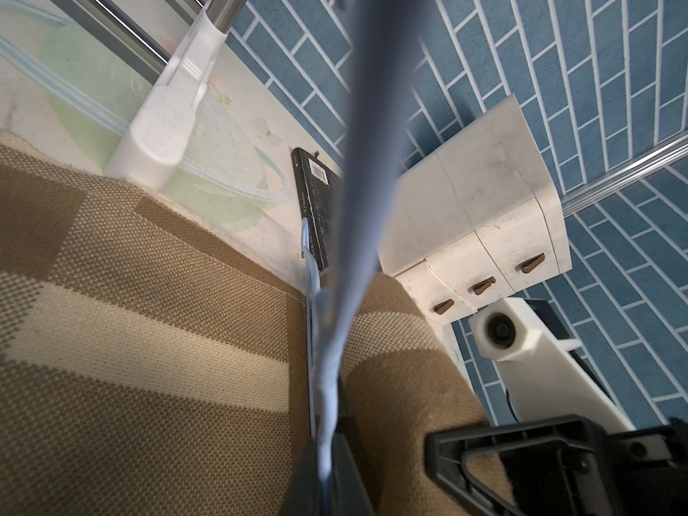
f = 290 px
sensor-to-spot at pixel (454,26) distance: 0.483 m
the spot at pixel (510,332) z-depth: 0.169 m
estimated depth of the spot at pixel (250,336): 0.179 m
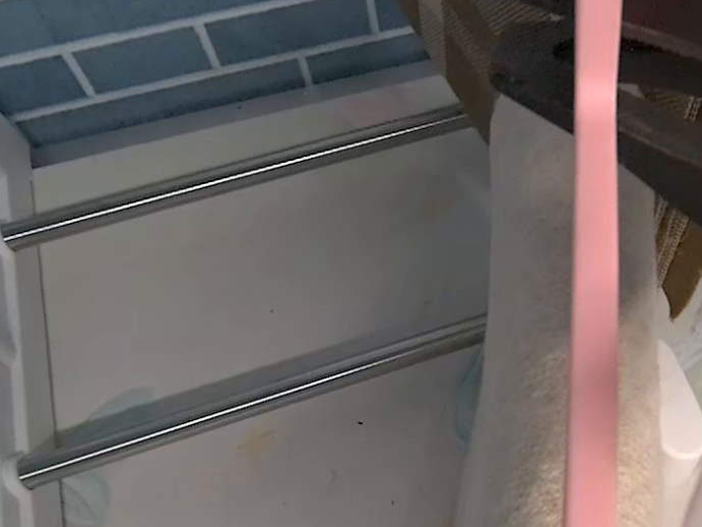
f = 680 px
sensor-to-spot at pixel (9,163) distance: 0.563 m
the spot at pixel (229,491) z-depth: 0.424 m
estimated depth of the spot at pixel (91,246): 0.540 m
